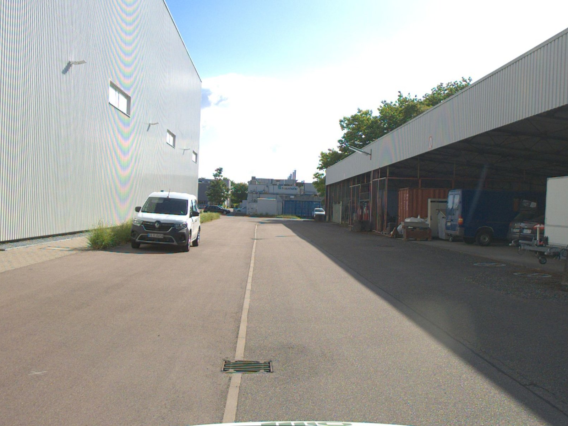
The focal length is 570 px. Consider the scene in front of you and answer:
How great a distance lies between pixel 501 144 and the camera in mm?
31429

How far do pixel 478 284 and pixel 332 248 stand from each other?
9.73 m

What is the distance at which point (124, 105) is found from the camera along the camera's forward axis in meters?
29.2

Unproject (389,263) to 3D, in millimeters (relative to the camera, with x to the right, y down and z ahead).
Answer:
(2911, 1335, 15796)

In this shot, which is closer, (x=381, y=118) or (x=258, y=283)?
(x=258, y=283)

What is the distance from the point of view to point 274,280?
40.5 ft

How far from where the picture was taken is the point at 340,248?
21.4 meters

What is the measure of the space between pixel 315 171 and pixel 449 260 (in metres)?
58.2

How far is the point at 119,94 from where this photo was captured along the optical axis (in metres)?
28.1

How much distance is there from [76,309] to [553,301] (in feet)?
24.6

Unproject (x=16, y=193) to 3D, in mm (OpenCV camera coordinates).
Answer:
(-7634, -533, 16265)

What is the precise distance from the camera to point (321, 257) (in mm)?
17583

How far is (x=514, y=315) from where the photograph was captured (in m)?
8.28

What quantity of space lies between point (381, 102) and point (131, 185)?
49331 mm

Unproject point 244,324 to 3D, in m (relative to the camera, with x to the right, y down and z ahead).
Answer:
(-0.53, 1.44, 7.76)

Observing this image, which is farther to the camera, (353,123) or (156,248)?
(353,123)

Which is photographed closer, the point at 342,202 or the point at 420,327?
the point at 420,327

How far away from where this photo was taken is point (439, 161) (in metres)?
41.9

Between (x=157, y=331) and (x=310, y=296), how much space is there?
3.76 m

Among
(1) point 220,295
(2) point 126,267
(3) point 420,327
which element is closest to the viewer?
(3) point 420,327

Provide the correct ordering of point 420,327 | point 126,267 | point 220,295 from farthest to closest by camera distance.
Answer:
point 126,267
point 220,295
point 420,327

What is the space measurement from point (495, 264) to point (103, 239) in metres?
11.1

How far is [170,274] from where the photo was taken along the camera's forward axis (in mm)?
12463
